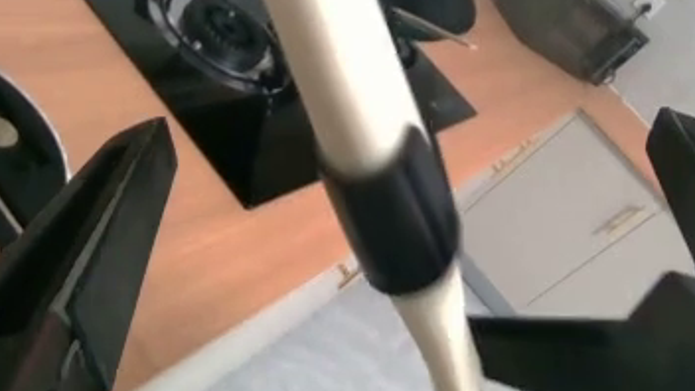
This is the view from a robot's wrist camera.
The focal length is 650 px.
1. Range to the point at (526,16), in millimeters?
1800mm.
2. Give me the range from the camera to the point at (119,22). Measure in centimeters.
70.6cm.
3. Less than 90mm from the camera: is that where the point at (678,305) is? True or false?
False.
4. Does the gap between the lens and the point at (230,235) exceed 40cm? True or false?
True.
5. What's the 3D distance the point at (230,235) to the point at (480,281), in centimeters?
156.8cm.
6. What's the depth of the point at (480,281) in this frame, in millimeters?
2069mm.
